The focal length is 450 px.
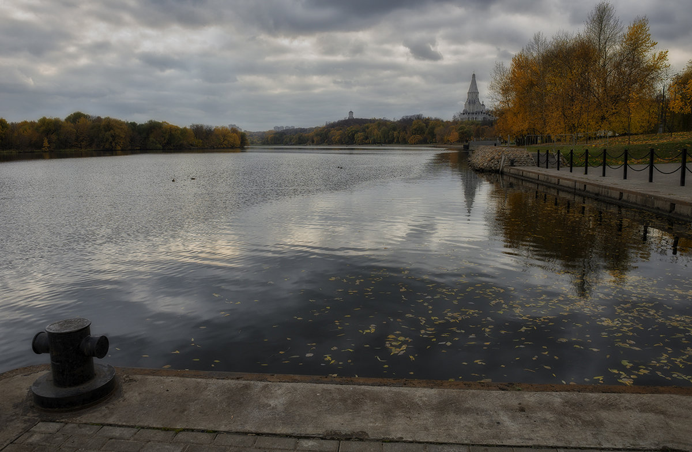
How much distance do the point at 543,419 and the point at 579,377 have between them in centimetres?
171

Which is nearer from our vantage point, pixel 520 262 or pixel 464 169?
pixel 520 262

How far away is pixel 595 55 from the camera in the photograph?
148 ft

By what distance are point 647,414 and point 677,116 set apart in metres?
84.5

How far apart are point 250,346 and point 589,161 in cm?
3468

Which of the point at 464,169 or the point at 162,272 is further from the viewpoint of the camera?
the point at 464,169

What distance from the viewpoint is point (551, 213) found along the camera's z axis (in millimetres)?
16516

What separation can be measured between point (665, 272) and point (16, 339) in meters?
11.4

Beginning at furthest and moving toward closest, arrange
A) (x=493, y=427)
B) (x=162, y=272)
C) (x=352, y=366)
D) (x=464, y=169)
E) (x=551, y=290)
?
(x=464, y=169), (x=162, y=272), (x=551, y=290), (x=352, y=366), (x=493, y=427)

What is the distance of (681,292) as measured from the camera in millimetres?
7695

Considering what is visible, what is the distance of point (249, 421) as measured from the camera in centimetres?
366

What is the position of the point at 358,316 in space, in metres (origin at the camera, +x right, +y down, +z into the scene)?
(0.19, 1.39, 6.98)

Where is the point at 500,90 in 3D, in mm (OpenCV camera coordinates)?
(22211, -19440, 64750)

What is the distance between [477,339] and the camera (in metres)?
6.01

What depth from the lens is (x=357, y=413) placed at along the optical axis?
3.74 meters

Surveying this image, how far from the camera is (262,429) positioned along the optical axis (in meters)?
3.55

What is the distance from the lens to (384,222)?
1545cm

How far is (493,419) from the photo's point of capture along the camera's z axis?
3.62 metres

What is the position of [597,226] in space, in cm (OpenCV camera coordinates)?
(766, 2, 1377)

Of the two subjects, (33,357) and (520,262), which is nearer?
(33,357)

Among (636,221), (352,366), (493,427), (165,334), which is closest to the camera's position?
(493,427)

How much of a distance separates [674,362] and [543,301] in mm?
2263

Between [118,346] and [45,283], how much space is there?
4314 mm
